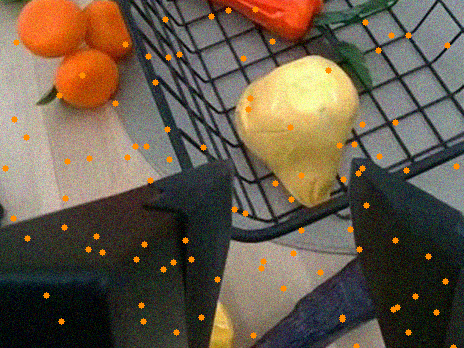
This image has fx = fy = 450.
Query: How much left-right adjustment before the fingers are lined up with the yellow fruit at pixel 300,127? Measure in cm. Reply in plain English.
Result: The lateral offset of the yellow fruit at pixel 300,127 from the gripper fingertips is 2.3 centimetres to the right.
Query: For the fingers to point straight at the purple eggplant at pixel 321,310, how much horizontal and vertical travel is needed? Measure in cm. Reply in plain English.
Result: To point right at the purple eggplant at pixel 321,310, I need to shift 3.5 centimetres to the right and 12.6 centimetres down.
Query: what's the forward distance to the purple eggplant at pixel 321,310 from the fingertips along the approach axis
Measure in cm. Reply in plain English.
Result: Projected onto the approach axis, the distance from the fingertips to the purple eggplant at pixel 321,310 comes to 9.0 centimetres.
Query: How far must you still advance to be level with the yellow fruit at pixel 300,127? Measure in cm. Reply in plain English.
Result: The approach depth from the fingertips to the yellow fruit at pixel 300,127 is about 12.6 centimetres.
